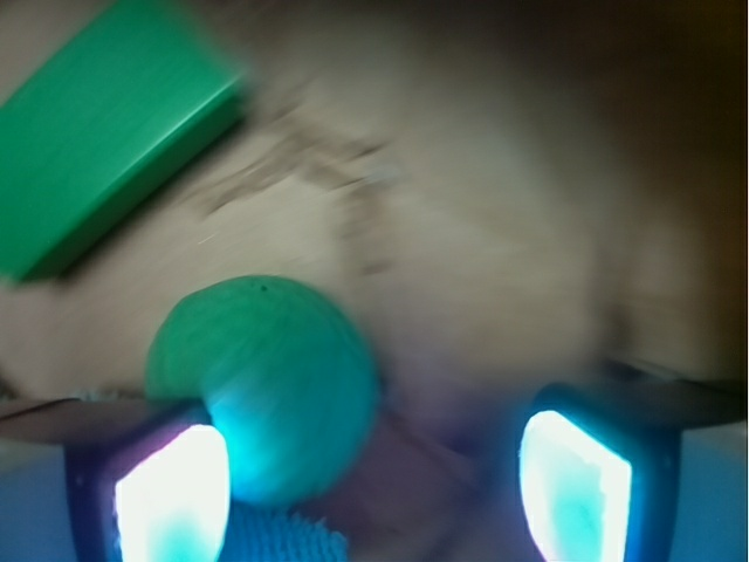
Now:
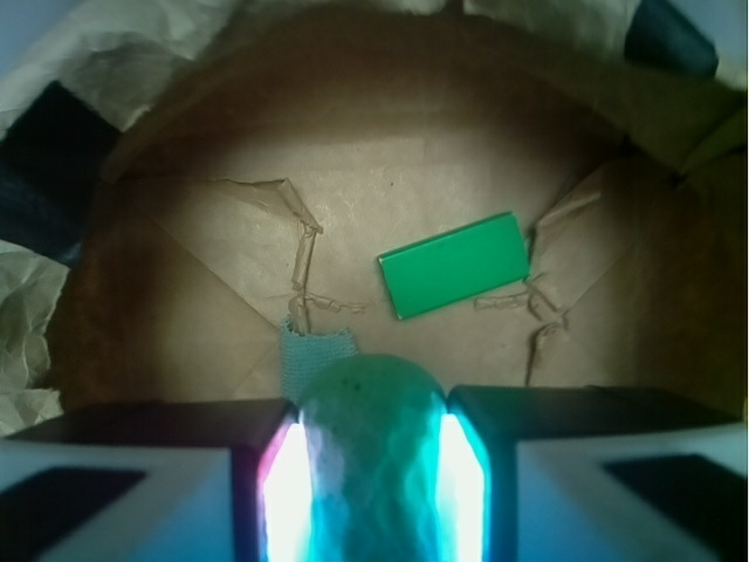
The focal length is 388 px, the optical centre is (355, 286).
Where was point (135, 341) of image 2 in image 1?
out of view
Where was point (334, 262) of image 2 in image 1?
out of view
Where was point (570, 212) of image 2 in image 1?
out of view
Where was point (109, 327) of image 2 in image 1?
out of view
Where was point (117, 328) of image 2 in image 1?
out of view
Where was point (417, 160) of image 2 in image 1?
out of view
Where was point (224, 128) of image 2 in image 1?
out of view
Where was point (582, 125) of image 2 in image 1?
out of view
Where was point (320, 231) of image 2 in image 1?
out of view
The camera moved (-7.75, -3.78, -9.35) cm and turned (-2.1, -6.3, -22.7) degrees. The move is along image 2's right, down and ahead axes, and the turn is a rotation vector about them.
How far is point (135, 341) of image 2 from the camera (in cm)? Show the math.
In image 1: out of view, so can't triangulate
Estimated depth: about 17.7 cm
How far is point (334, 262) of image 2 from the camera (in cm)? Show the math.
In image 1: out of view, so can't triangulate
Estimated depth: about 17.4 cm
